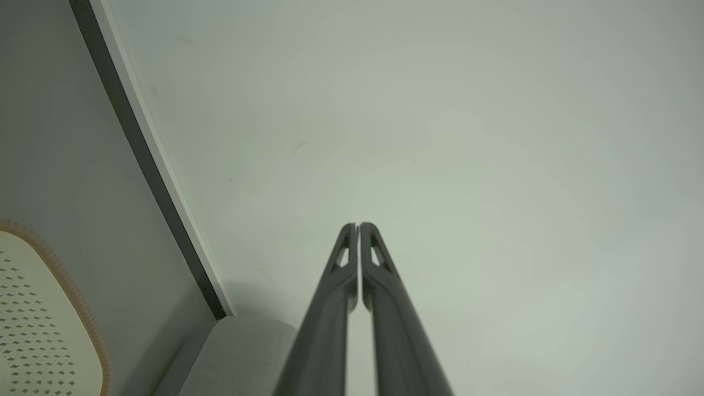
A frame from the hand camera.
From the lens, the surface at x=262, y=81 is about 51.6 cm away.
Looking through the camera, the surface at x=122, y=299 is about 54.6 cm away.
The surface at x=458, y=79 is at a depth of 50.6 cm.
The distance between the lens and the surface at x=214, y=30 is 47.4 cm.
